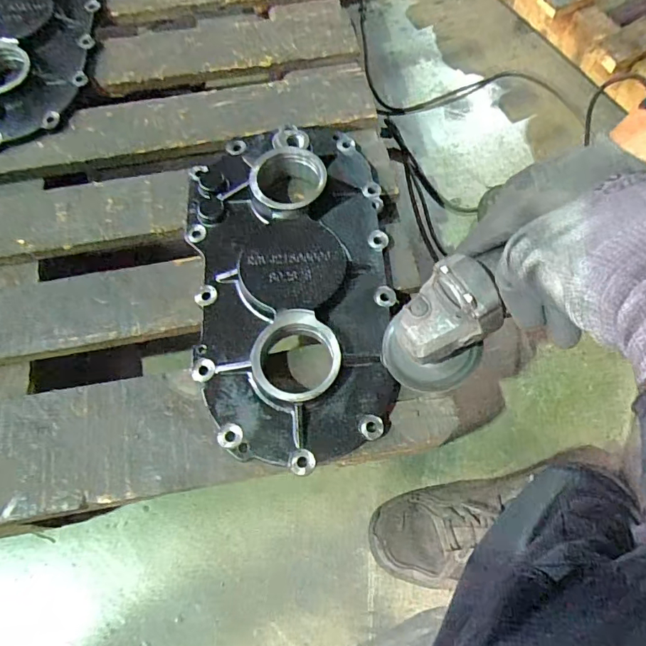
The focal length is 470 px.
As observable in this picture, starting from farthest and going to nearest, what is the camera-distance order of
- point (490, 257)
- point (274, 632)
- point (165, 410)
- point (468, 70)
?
1. point (468, 70)
2. point (274, 632)
3. point (165, 410)
4. point (490, 257)

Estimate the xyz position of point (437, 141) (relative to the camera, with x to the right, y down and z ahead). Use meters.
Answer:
(0.190, -0.301, 0.786)

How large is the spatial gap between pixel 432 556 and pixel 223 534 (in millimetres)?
244

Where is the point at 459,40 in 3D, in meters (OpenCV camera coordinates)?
(0.253, -0.520, 0.875)

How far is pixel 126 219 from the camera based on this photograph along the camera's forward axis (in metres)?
0.568

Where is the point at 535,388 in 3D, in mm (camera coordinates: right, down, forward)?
(281, 87, 628)

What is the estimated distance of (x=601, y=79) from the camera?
80.6 cm

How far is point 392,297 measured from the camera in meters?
0.518

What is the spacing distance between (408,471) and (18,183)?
0.610 m

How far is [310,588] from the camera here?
54.9 cm

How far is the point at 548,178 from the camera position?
1.209 feet

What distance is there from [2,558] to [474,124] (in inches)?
35.64

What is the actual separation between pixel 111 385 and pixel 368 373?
0.264m

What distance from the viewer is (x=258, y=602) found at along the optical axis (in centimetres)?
54.6

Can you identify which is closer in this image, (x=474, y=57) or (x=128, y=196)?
(x=128, y=196)

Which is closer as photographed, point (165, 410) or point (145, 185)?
point (165, 410)

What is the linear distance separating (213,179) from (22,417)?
1.085 ft

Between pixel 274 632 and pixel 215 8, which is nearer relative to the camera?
pixel 274 632

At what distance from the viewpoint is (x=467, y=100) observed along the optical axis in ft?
2.687

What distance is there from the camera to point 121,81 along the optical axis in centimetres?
64.6

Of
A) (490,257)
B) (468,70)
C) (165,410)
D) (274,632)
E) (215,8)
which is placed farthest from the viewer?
(468,70)

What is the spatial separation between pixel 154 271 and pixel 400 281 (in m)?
0.282

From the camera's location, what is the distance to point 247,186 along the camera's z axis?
0.544 m
